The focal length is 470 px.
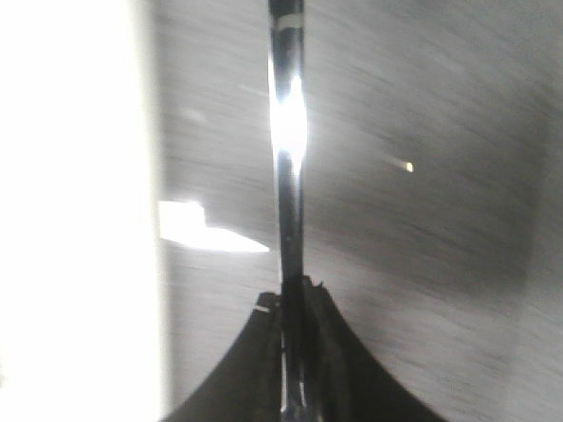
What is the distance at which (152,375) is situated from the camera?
0.189 metres

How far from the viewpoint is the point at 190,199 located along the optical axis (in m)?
0.174

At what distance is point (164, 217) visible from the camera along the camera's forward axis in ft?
0.567

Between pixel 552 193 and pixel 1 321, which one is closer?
pixel 552 193

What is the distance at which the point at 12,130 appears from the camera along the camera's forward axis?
17.3cm

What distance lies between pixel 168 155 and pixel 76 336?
3.27 inches

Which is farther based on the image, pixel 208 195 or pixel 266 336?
pixel 208 195

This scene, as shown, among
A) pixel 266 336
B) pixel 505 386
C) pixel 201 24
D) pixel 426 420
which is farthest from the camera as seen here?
pixel 505 386

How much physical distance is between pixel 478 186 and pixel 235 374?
12.2cm

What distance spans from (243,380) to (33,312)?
0.146 metres

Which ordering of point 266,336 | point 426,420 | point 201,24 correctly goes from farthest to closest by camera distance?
1. point 201,24
2. point 266,336
3. point 426,420

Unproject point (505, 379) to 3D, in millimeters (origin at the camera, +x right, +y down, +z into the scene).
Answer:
(85, 64, 180)

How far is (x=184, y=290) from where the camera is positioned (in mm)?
182

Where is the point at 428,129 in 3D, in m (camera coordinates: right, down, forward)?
(0.052, -0.029, 0.163)

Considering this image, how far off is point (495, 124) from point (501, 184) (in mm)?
21

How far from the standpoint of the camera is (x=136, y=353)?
0.188 m

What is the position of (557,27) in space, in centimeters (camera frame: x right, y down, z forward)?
(9.1, -6.1, 15.3)

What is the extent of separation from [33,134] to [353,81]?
4.63 inches

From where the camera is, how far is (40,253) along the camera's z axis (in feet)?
0.601

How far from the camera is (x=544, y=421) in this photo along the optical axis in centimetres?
18.2

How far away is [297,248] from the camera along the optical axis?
13.0 cm

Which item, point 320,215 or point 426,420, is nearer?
point 426,420

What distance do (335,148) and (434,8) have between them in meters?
0.056
